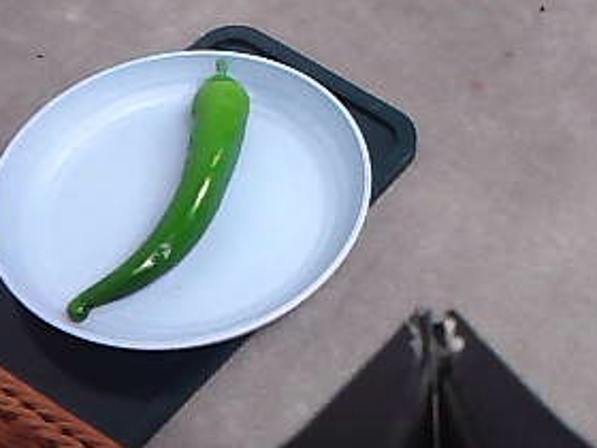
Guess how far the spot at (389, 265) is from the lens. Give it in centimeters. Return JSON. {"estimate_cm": 52.8}
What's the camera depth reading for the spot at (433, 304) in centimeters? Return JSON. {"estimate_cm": 51.3}
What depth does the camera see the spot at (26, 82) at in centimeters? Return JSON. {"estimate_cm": 62.4}
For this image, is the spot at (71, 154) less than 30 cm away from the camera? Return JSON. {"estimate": false}
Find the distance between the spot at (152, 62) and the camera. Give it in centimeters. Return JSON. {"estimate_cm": 60.0}
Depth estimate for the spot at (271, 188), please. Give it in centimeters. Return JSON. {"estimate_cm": 56.0}
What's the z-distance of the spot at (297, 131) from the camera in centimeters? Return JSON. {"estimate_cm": 58.4}
